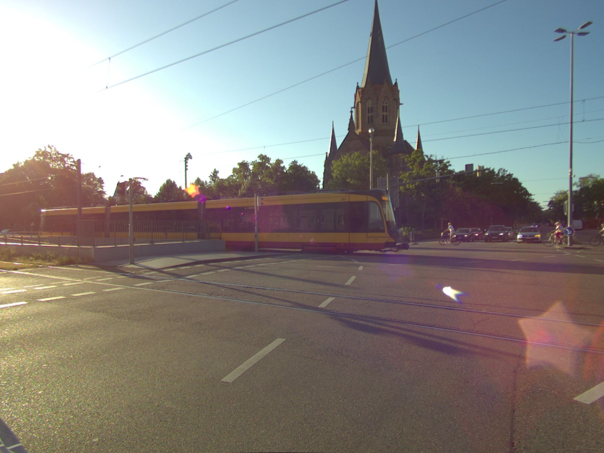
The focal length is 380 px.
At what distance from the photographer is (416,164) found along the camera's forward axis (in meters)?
55.1

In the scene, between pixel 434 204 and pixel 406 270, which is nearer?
pixel 406 270

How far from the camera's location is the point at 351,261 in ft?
51.5

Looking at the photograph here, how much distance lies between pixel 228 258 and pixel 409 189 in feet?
145

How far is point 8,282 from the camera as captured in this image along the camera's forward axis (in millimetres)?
10646

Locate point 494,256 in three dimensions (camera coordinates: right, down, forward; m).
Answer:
(9.15, 1.41, 18.40)

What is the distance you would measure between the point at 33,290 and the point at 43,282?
1438 millimetres

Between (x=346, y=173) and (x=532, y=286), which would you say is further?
(x=346, y=173)

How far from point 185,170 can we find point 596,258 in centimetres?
5081

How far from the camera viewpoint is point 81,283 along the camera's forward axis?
1034 centimetres

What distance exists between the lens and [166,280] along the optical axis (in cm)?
1077

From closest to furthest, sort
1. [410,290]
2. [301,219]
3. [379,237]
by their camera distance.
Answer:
[410,290] → [379,237] → [301,219]

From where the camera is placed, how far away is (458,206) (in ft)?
233

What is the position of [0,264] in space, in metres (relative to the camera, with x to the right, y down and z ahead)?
(-13.37, 1.63, 16.06)

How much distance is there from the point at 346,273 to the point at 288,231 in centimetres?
1031

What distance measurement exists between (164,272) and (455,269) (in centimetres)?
959

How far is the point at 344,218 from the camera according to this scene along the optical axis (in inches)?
880

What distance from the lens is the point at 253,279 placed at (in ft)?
34.4

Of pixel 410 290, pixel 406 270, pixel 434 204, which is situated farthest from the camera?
pixel 434 204

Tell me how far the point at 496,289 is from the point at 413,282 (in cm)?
185

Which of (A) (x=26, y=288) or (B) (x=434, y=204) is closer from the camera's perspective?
(A) (x=26, y=288)

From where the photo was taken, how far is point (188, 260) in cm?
1537

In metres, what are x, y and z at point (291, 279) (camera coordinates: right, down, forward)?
(-0.28, 1.41, 10.27)
